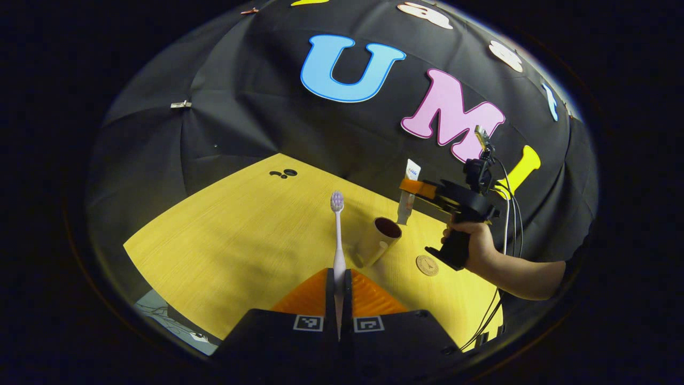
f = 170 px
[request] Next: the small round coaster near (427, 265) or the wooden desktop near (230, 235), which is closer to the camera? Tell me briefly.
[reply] Closer: the wooden desktop
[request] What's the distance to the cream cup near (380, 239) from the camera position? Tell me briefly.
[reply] Somewhere near 13.2 inches.
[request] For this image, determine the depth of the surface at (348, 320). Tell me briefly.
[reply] The surface at (348, 320) sits about 2.7 inches away.
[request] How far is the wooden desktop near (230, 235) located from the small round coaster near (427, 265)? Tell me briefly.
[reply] Close to 20.6 inches.
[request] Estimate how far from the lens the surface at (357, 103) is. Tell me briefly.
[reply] 19.6 inches, roughly.
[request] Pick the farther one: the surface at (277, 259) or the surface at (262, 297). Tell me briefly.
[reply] The surface at (277, 259) is further away.
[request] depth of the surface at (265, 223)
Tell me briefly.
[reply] 14.5 inches, roughly.
